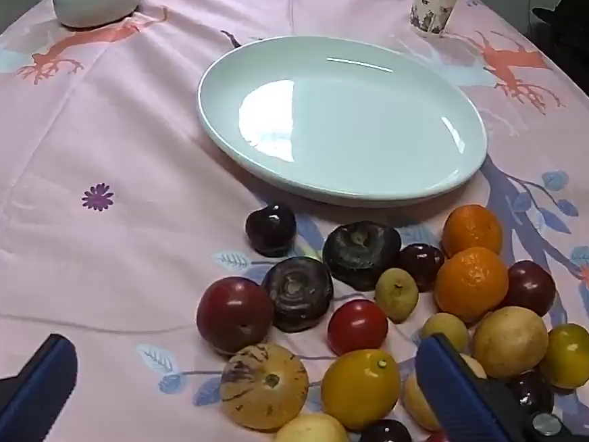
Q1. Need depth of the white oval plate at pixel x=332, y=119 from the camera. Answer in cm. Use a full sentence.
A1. The estimated depth of the white oval plate at pixel x=332, y=119 from the camera is 36.2 centimetres.

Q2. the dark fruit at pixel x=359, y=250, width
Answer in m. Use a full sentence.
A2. Side to side, the width of the dark fruit at pixel x=359, y=250 is about 0.043 metres.

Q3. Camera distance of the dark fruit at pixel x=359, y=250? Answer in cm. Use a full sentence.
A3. The estimated depth of the dark fruit at pixel x=359, y=250 from the camera is 24.1 centimetres.

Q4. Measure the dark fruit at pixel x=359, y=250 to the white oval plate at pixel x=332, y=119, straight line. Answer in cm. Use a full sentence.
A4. The white oval plate at pixel x=332, y=119 lies at a distance from the dark fruit at pixel x=359, y=250 of about 16.2 centimetres.

